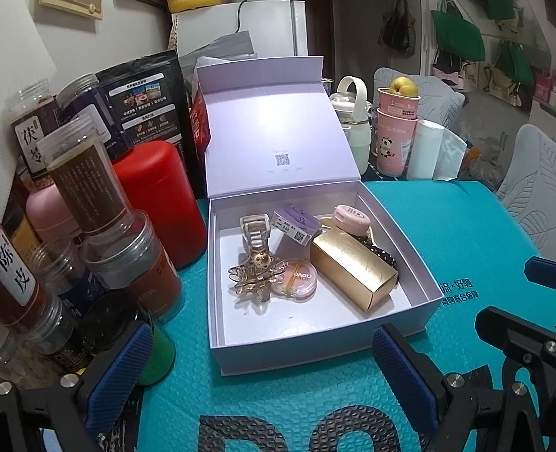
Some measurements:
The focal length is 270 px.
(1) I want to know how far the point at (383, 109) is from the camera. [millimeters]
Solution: 451 mm.
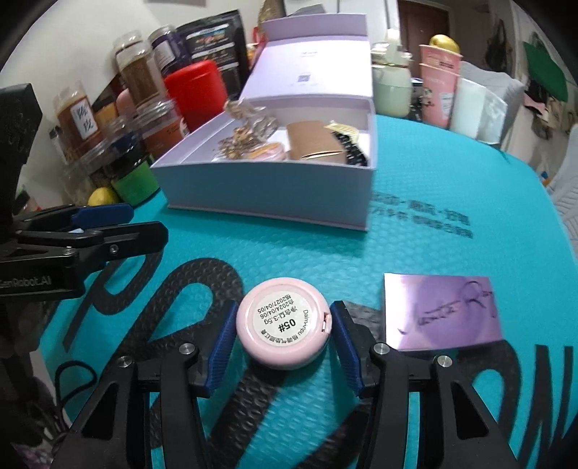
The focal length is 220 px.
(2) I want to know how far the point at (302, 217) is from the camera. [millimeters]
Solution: 188 mm.
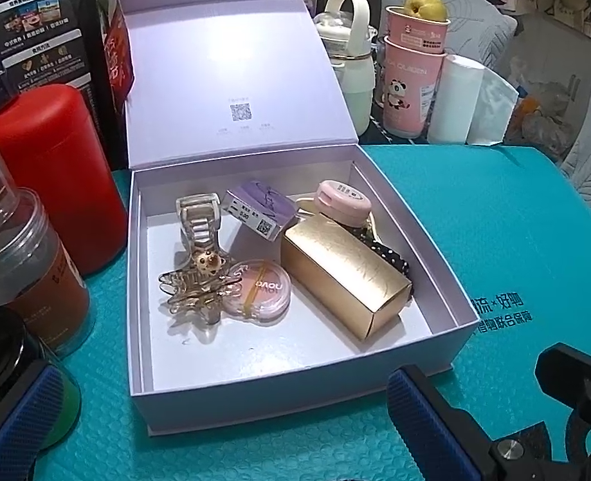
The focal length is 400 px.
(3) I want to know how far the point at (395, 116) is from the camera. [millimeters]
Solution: 524 mm.
